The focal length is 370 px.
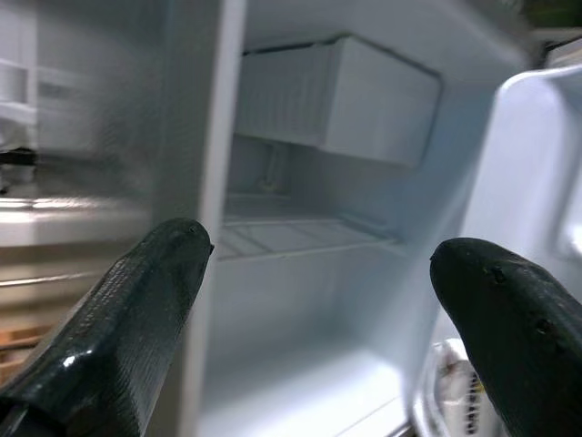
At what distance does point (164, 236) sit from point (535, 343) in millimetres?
77

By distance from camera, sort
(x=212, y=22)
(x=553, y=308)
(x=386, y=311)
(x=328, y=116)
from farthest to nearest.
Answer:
1. (x=386, y=311)
2. (x=328, y=116)
3. (x=212, y=22)
4. (x=553, y=308)

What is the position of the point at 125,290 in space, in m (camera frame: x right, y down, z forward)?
(-0.029, 0.014, 0.065)

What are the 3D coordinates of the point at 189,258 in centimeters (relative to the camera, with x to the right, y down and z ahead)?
(-2.5, 1.1, 9.0)

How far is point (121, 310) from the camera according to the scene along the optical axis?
6.2 cm

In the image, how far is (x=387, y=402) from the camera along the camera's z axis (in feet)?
1.420

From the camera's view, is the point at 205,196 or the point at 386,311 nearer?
the point at 205,196

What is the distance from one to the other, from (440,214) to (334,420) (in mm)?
264

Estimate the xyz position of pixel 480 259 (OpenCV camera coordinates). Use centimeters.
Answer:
(4.2, 1.0, 8.1)

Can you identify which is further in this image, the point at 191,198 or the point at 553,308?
the point at 191,198

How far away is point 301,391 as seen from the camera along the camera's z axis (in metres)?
0.431

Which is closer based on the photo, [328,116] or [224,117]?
[224,117]

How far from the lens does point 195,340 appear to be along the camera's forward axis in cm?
19.3

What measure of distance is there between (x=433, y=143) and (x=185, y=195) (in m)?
0.362

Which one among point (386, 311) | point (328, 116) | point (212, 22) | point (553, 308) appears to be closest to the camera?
point (553, 308)

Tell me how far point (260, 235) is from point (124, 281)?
14.32 inches

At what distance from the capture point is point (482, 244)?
87 mm

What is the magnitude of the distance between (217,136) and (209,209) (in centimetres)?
3.5

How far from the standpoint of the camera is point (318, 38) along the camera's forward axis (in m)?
0.375

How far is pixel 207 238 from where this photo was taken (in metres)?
0.105

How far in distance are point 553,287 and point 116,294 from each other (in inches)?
3.12

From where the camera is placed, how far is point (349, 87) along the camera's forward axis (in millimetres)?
375

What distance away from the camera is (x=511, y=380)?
70 mm
